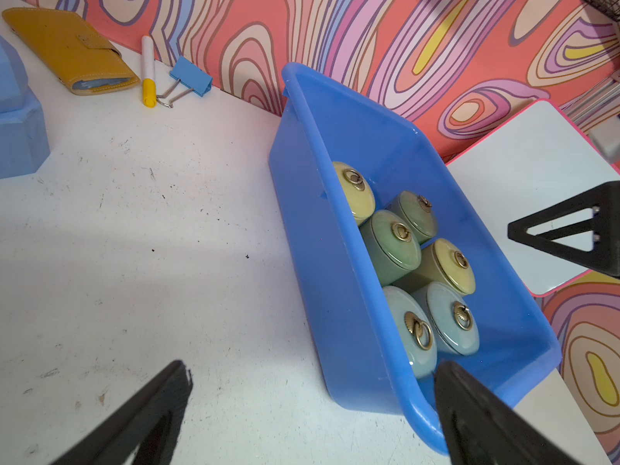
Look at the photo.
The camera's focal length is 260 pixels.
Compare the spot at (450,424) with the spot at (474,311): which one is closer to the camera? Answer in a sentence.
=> The spot at (450,424) is closer to the camera.
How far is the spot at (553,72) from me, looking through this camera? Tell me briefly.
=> Around 58.0 cm.
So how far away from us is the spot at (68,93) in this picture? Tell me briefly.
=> Looks like 28.0 cm.
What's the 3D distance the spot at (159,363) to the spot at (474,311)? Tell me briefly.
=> Best guess: 39.7 cm.
